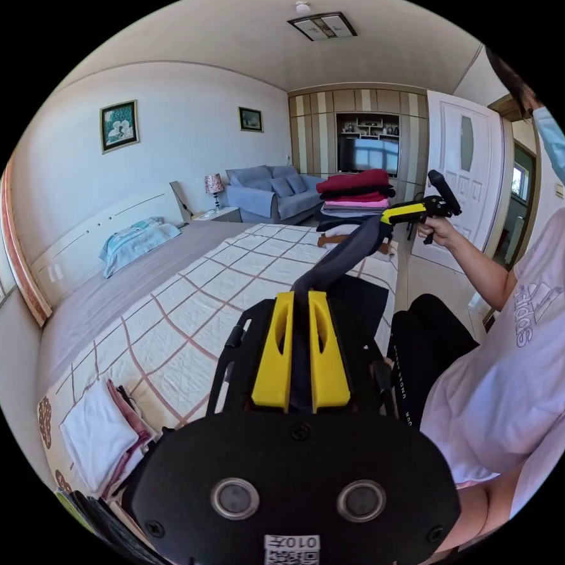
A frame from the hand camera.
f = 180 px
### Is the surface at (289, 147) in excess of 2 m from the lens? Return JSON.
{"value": true}

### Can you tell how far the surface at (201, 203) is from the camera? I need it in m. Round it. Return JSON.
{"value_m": 2.2}

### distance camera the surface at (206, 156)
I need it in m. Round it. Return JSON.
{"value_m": 2.0}

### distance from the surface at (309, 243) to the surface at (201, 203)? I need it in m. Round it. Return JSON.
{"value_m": 1.9}

